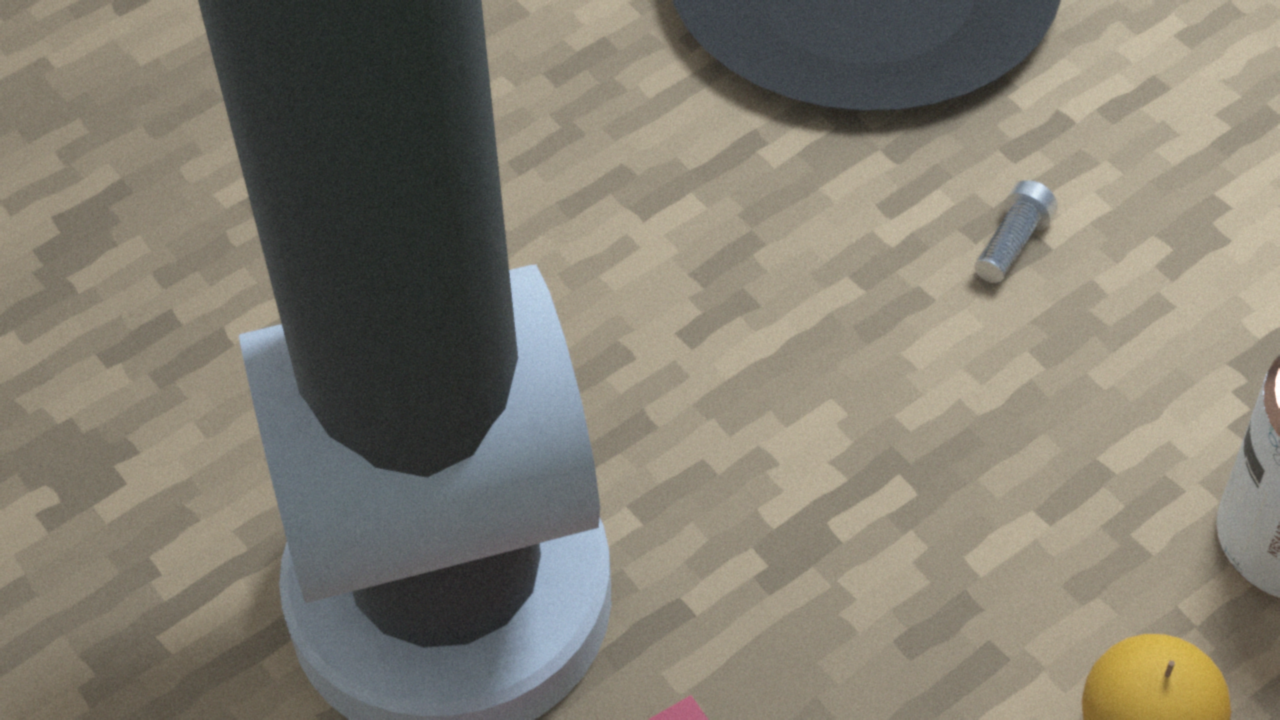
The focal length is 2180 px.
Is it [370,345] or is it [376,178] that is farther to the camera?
[370,345]

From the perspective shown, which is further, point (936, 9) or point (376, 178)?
point (936, 9)

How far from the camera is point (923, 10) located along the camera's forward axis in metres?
1.180

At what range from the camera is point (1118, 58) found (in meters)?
1.162

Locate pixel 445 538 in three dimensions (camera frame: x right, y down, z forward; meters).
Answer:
(-0.074, 0.068, 0.829)

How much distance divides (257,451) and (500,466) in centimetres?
24.3

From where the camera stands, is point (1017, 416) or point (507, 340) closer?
point (507, 340)

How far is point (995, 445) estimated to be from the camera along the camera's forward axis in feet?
3.337

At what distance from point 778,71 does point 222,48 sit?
543 millimetres

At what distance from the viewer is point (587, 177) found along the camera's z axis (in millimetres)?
1120

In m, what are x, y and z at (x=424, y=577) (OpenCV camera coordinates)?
(-0.087, 0.087, 0.875)

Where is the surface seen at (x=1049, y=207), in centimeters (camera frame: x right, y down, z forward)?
(20.3, -7.5, 107.6)

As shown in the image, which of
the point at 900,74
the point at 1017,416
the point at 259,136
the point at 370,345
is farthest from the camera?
the point at 900,74

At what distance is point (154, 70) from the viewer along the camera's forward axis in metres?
1.172

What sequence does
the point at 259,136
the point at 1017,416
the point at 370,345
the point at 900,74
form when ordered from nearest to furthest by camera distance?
the point at 259,136 < the point at 370,345 < the point at 1017,416 < the point at 900,74

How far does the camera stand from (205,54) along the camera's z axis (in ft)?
3.866

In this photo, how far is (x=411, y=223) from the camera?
690mm

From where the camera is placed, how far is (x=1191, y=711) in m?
0.877

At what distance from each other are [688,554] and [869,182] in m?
0.240

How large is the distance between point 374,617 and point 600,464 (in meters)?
0.147

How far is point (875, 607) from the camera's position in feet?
3.175

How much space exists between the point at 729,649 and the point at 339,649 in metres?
0.170

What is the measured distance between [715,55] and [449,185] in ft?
1.573
